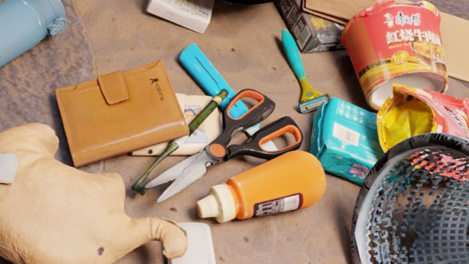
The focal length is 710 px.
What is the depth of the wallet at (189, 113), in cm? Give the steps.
Opposite edges: (131, 155), (211, 97)
Real size across the line of sight ≈ 11.7 cm
Size in the image = √((211 − 131)² + (155 − 97)²) = 99 px
Distance from the camera = focal length × real size ÷ size in the image = 710 × 11.7 ÷ 99 = 83.9 cm
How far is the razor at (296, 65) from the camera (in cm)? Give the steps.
Opposite edges: (286, 29), (308, 113)
Real size across the line of sight ≈ 11.7 cm
Size in the image = √((308 − 286)² + (113 − 29)²) = 87 px
Distance from the camera = focal length × real size ÷ size in the image = 710 × 11.7 ÷ 87 = 95.5 cm
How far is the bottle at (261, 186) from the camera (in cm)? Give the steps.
Opposite edges: (196, 213), (324, 171)
Real size across the line of sight ≈ 14.9 cm
Size in the image = √((324 − 196)² + (213 − 171)²) = 135 px
Distance from the camera = focal length × real size ÷ size in the image = 710 × 14.9 ÷ 135 = 78.4 cm
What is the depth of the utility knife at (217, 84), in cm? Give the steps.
Opposite edges: (184, 48), (271, 151)
Real size across the line of sight ≈ 16.9 cm
Size in the image = √((271 − 184)² + (151 − 48)²) = 135 px
Distance from the camera = focal length × real size ÷ size in the image = 710 × 16.9 ÷ 135 = 88.9 cm
